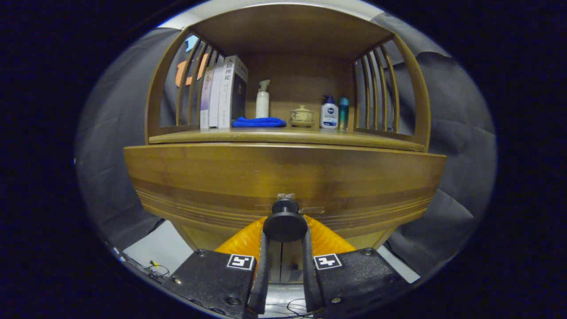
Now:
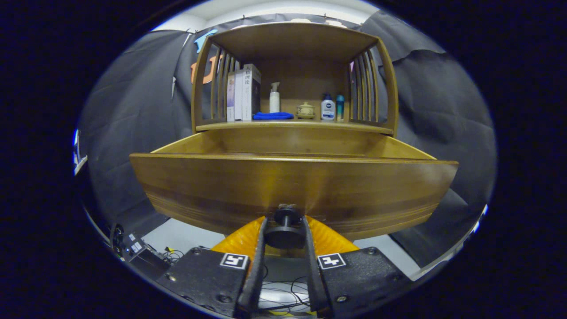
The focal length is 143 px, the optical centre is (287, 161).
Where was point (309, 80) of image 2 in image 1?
[307, 79]
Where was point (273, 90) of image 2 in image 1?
[262, 90]
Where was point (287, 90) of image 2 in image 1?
[279, 92]
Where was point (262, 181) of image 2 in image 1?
moved
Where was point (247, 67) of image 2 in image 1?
[229, 59]
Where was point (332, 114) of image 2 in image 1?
[334, 121]
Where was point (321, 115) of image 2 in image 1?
[321, 123]
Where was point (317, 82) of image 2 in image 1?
[316, 82]
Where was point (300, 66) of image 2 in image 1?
[296, 63]
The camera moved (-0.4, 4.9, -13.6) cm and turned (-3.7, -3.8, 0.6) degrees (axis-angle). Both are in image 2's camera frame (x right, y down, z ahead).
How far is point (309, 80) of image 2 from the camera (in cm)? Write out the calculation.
Same point in image 1: (307, 79)
Lens distortion: too large to triangulate
Depth ≈ 56.3 cm
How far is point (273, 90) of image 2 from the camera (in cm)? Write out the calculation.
Same point in image 1: (262, 90)
Lens distortion: too large to triangulate
Depth ≈ 56.7 cm
